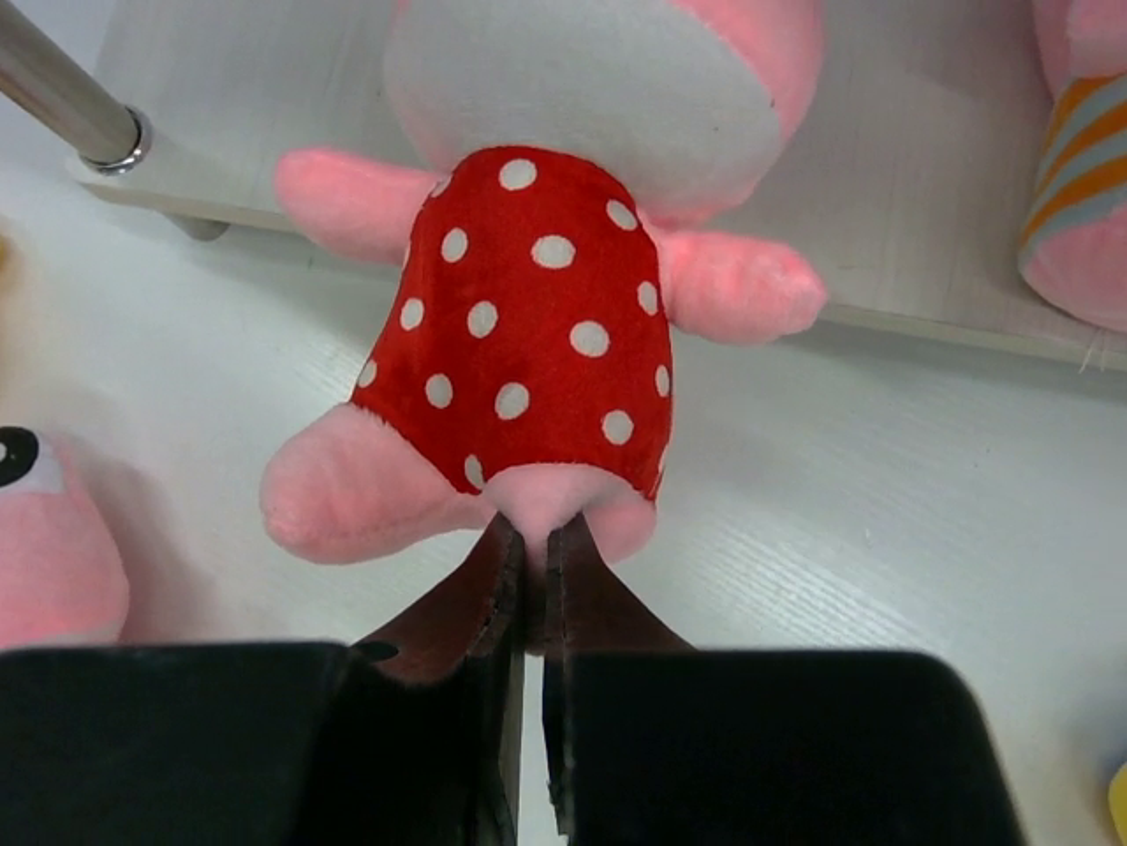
Question: Looking at the picture, what's the actual width of the red polka-dot outfit?
Answer: approx. 5.9 cm

Question: Distance from the red polka-dot outfit at (522, 351) to the toy at (585, 131)?
Answer: approx. 4.6 cm

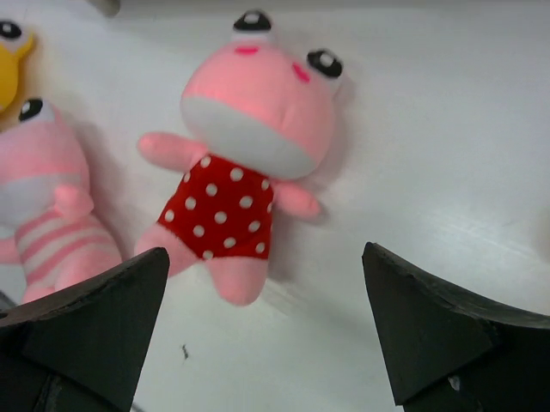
Question: Distance from the red polka-dot outfit at (218, 210) to the toy at (256, 105)?
Answer: approx. 7.3 cm

